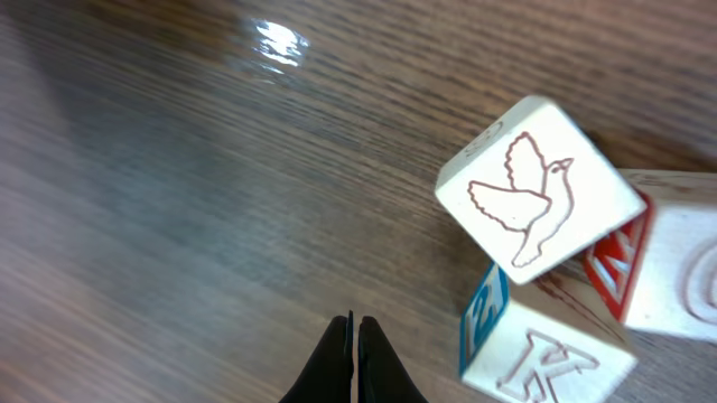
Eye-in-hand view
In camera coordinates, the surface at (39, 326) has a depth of 19.2 centimeters.
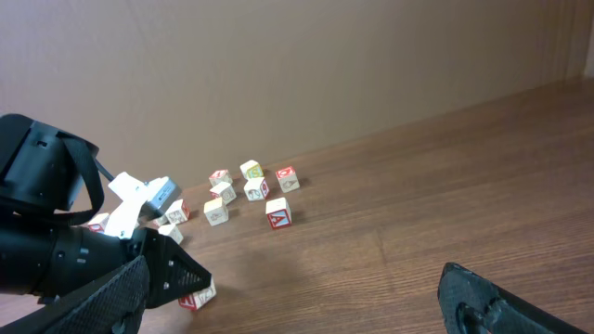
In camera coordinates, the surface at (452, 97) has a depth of 59.0 centimeters.
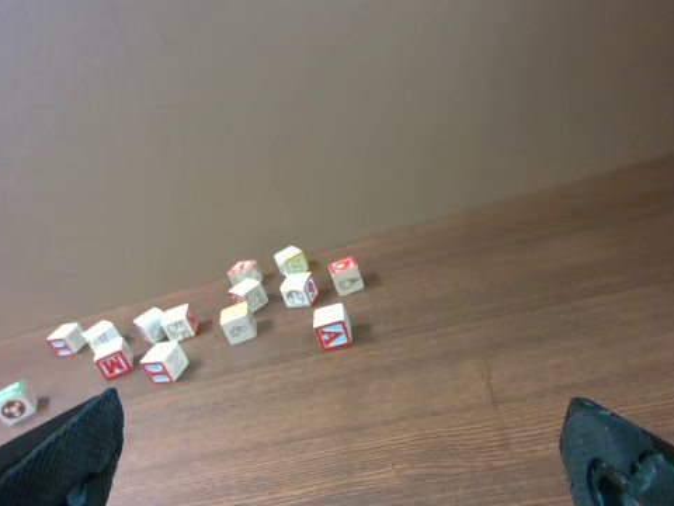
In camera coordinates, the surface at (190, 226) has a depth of 63.5 centimeters.
